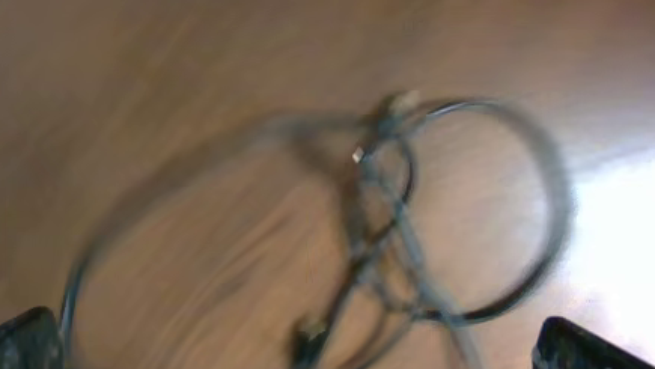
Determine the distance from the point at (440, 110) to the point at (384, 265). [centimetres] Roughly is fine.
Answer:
About 11 cm
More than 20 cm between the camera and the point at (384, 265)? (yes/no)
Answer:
Yes
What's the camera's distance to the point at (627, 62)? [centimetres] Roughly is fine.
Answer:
About 33 cm
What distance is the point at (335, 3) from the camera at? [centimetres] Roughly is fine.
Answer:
About 33 cm
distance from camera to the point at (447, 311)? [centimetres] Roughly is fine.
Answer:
About 34 cm
